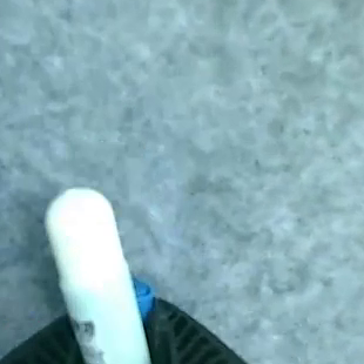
the white pen seen at [95, 289] camera depth (m): 0.096
lens-to-pixel [199, 321] distance (m): 0.120
distance from camera to pixel [135, 213] (m): 0.112
spatial distance pixel [207, 45] to the white pen seen at [95, 289] (m): 0.051
proximity winner pixel [51, 221] vs pixel [270, 316]: pixel [51, 221]
